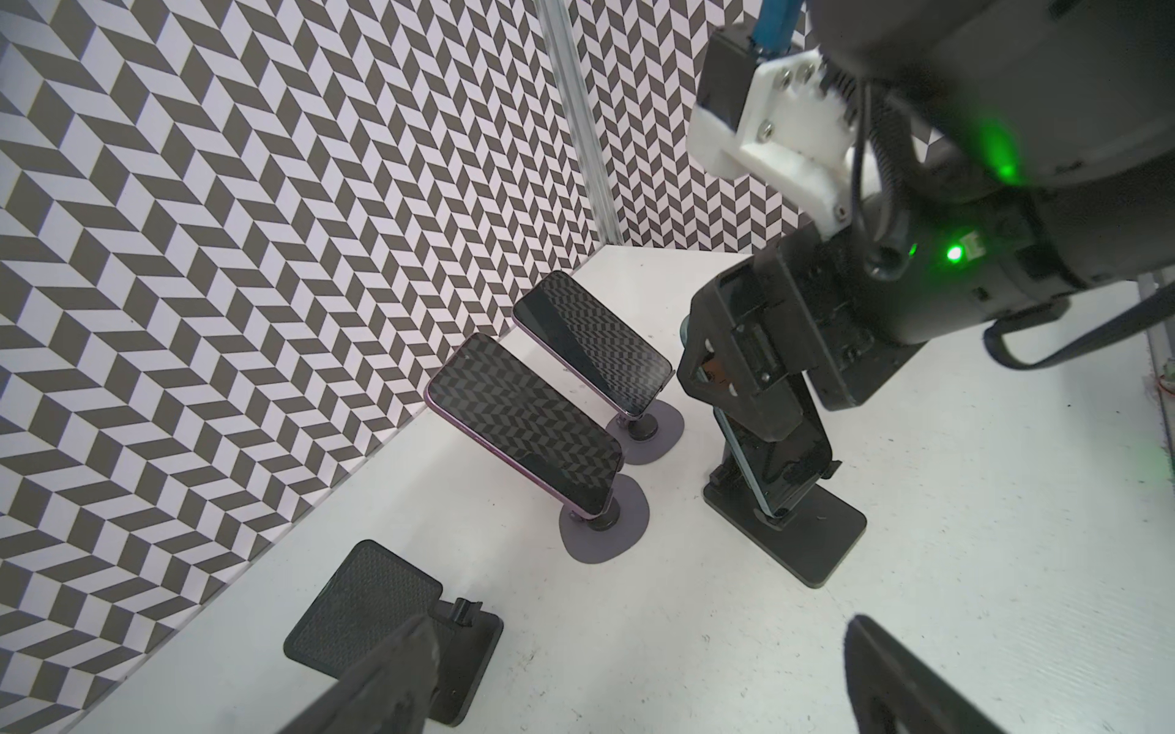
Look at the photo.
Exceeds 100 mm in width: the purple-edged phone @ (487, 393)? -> No
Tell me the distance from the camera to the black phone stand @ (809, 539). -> Relative to the camera, the black phone stand @ (809, 539) sits at a depth of 313 mm.
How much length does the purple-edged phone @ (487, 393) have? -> The object referred to as the purple-edged phone @ (487, 393) is roughly 148 mm long.
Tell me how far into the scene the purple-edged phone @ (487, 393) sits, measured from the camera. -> The distance from the camera to the purple-edged phone @ (487, 393) is 287 mm.
